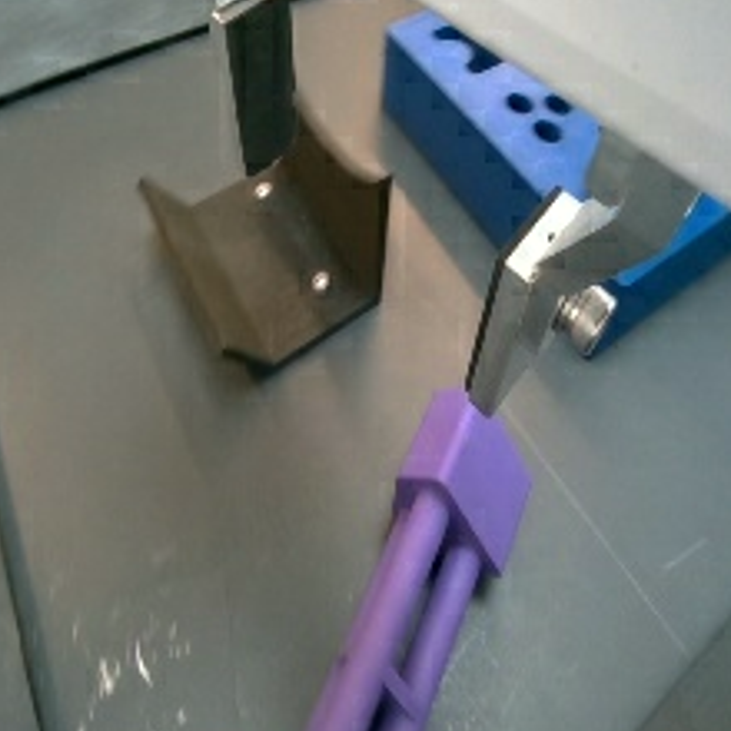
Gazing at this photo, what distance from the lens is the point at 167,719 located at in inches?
8.54

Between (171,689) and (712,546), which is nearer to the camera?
(171,689)

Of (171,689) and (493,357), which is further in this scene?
(171,689)

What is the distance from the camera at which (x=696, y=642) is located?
246 mm

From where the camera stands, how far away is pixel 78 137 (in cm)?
38.5

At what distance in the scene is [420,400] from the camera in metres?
0.296

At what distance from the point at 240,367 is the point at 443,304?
0.129 m

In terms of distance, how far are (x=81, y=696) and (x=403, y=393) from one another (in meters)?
0.190

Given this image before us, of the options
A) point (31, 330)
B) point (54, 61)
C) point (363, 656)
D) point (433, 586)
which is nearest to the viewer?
point (363, 656)

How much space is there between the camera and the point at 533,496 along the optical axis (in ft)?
0.897

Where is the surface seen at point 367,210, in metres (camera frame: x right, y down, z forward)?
(0.001, -0.065, 0.289)

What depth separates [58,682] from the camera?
8.65 inches

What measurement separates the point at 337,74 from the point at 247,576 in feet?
1.075

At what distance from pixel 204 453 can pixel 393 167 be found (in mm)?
214

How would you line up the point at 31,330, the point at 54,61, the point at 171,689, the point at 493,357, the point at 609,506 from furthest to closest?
1. the point at 54,61
2. the point at 31,330
3. the point at 609,506
4. the point at 171,689
5. the point at 493,357

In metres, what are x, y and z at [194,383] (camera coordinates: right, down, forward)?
(-0.098, 0.008, 0.292)

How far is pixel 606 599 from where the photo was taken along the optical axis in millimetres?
252

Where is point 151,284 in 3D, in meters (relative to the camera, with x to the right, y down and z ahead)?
(-0.137, -0.039, 0.324)

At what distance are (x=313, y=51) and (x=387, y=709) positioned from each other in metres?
0.403

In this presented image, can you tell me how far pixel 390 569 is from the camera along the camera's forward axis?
211 mm

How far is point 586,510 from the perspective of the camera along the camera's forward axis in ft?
0.892

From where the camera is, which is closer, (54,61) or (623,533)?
(623,533)

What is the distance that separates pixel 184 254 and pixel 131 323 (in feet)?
0.170
